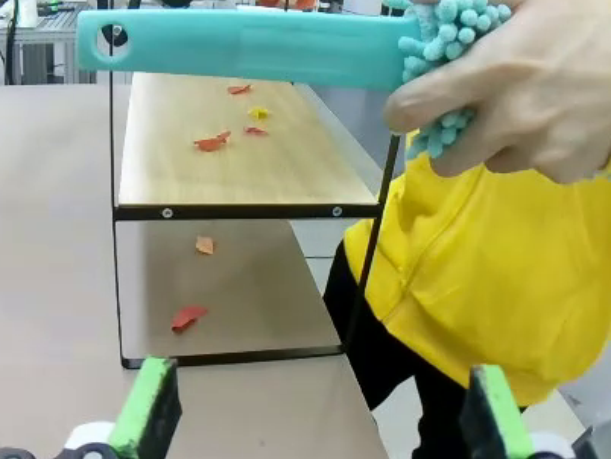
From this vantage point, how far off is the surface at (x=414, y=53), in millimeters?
About 233 mm.
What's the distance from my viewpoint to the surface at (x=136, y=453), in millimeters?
About 102 mm.
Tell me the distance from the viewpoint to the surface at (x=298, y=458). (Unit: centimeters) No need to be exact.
About 40 cm.
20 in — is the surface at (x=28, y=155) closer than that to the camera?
Nope.
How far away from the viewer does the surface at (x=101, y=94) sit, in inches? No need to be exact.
About 40 in.
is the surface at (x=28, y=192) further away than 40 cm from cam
Yep.
